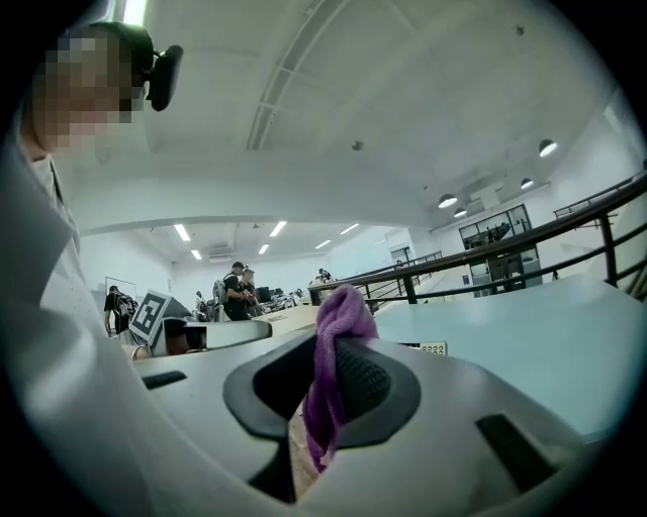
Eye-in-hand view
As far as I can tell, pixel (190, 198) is 1.56 m from the camera.
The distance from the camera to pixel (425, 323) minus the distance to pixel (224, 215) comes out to -1.15 m.
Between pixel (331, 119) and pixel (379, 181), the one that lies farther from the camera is pixel (379, 181).
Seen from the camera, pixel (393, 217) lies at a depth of 3.74 m.
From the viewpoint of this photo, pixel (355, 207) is 3.04 m away.
